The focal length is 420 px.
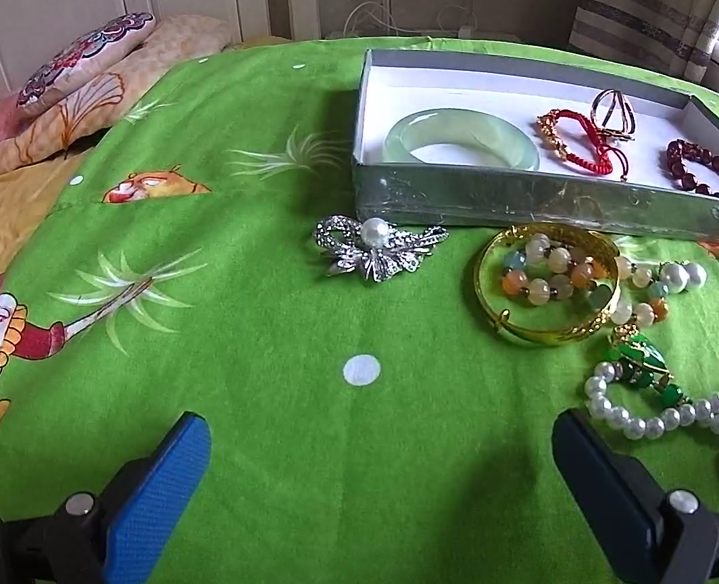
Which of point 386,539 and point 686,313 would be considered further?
point 686,313

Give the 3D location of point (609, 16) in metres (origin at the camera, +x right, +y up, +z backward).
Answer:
(0.490, 0.559, -0.587)

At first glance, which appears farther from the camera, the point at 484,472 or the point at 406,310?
the point at 406,310

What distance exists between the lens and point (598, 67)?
1.148 ft

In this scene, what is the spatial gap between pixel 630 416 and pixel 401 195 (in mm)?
122

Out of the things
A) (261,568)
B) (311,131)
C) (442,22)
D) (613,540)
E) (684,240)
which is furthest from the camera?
(442,22)

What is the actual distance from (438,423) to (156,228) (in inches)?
6.30

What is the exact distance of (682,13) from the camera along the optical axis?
47.4 cm

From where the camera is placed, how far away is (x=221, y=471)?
0.379 feet

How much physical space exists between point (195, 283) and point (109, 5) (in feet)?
3.783

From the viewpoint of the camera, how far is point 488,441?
0.118 m

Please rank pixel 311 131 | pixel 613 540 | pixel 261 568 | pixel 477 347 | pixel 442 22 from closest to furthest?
pixel 613 540, pixel 261 568, pixel 477 347, pixel 311 131, pixel 442 22

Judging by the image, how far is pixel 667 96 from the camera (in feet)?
0.838

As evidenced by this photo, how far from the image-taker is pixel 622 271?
0.153 meters

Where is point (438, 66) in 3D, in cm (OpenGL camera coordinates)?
(5.6, 16.6, -27.1)

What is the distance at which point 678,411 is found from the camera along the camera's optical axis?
11.0cm

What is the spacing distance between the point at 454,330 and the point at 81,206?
0.224 meters

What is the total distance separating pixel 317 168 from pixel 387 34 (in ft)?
2.685

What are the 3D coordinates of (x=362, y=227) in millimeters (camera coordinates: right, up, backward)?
(1, 25, -162)

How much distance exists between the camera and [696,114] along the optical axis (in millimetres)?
247

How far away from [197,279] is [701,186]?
11.21 inches

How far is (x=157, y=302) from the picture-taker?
15.8cm

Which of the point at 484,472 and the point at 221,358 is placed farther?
the point at 221,358
